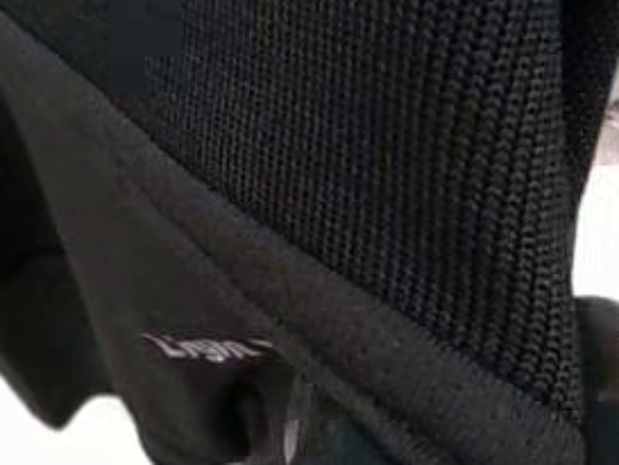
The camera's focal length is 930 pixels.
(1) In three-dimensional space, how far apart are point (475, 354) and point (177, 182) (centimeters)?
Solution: 4.0
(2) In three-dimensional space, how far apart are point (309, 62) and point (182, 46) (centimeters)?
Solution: 2.0
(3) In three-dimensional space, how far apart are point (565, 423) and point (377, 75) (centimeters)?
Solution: 3.1
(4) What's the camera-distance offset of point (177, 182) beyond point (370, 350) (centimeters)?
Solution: 2.4
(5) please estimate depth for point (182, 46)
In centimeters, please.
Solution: 9.6
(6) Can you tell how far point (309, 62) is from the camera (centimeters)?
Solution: 8.1
